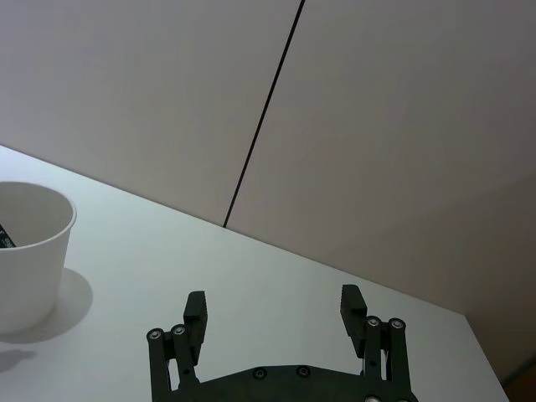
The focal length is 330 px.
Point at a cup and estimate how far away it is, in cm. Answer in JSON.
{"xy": [38, 215], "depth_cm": 30.1}
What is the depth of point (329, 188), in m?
0.478
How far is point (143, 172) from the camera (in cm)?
50.4
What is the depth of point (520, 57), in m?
0.367
